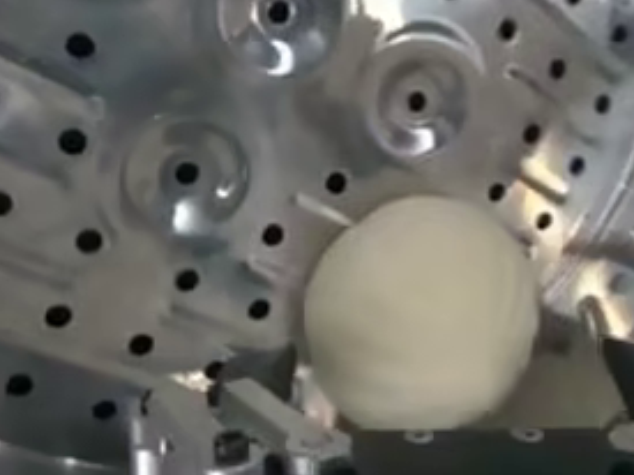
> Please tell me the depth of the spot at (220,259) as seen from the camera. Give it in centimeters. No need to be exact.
approximately 23 centimeters
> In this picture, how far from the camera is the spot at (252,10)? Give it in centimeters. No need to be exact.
approximately 21 centimeters
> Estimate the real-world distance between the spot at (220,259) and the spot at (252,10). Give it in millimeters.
approximately 73 millimeters
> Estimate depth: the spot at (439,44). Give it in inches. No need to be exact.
approximately 9 inches
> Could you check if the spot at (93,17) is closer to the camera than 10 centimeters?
nope
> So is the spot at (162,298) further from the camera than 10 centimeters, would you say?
yep
